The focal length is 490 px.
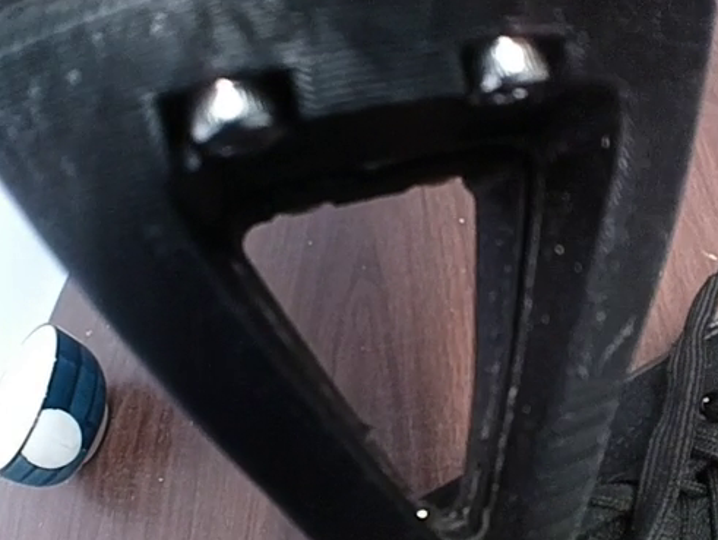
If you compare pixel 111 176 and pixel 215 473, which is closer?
pixel 111 176

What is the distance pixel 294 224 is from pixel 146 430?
0.529ft

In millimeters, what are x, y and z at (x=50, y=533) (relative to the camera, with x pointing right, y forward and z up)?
(-229, 276, -187)

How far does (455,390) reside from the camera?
0.187 metres

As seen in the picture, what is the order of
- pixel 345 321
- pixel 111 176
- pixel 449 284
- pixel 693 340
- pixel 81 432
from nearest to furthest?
pixel 111 176
pixel 693 340
pixel 449 284
pixel 345 321
pixel 81 432

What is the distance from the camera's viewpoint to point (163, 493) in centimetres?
23.9

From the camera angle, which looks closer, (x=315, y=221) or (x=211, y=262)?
(x=211, y=262)

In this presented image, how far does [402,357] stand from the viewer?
21.0cm

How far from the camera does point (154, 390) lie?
295 mm

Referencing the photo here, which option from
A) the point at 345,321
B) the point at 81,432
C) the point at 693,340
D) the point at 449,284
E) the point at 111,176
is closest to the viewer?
the point at 111,176

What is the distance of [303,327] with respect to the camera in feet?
0.833

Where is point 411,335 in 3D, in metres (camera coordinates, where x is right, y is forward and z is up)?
(0.023, 0.214, -0.029)

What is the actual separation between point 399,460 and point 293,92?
173 mm

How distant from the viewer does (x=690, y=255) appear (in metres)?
0.164

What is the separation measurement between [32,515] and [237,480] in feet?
0.788

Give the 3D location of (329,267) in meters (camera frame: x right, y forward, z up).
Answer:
(-0.016, 0.269, 0.002)

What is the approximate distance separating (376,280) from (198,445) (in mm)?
131

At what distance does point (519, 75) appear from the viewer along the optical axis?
3.5 centimetres

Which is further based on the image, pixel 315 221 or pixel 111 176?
pixel 315 221

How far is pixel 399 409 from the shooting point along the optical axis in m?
0.196

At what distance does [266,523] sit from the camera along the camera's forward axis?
19.5 centimetres

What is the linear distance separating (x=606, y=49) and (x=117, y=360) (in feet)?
1.247

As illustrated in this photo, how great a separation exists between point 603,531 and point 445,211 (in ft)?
0.598
